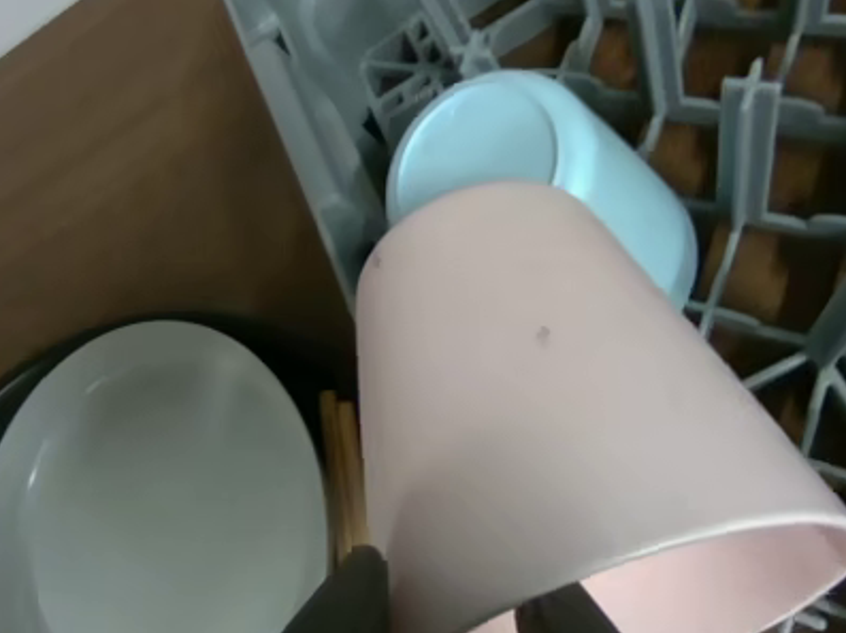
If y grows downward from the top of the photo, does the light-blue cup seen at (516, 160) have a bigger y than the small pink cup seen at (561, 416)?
no
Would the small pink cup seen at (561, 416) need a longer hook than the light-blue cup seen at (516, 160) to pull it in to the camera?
no
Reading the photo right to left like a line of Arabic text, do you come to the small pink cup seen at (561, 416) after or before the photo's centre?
before
